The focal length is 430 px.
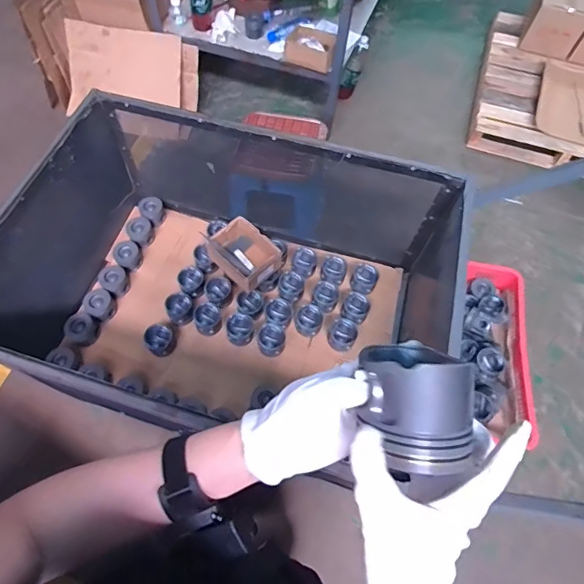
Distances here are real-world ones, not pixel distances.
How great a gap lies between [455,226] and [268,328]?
23.74 inches

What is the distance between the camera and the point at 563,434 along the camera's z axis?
1499 millimetres

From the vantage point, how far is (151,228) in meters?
1.499

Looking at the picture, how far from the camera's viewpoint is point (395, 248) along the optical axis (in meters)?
1.590

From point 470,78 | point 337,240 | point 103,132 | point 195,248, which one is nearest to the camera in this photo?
point 103,132

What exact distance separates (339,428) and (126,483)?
18.1 centimetres

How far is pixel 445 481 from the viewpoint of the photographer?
1.053 feet

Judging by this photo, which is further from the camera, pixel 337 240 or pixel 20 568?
pixel 337 240

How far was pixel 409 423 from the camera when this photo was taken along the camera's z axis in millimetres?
318

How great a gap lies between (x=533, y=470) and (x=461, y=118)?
1.598 meters

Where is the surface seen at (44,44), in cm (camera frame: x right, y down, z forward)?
(-111.3, -110.9, 179.4)

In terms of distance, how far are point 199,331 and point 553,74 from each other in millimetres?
2036

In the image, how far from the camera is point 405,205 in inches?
60.03

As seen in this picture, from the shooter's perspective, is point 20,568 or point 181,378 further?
point 181,378

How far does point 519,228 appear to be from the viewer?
187.3cm

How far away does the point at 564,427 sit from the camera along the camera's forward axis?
1.513 metres

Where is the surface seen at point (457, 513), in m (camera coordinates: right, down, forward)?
(0.115, 0.155, 0.322)

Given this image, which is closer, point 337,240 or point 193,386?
point 193,386

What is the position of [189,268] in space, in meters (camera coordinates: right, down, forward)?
(-0.340, -0.080, 1.401)

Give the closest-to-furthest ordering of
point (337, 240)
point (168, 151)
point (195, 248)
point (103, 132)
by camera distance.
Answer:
point (103, 132)
point (195, 248)
point (337, 240)
point (168, 151)

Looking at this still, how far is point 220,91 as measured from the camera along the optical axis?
7.002 feet

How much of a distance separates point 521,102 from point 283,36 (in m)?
1.146

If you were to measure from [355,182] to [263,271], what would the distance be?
0.474 meters
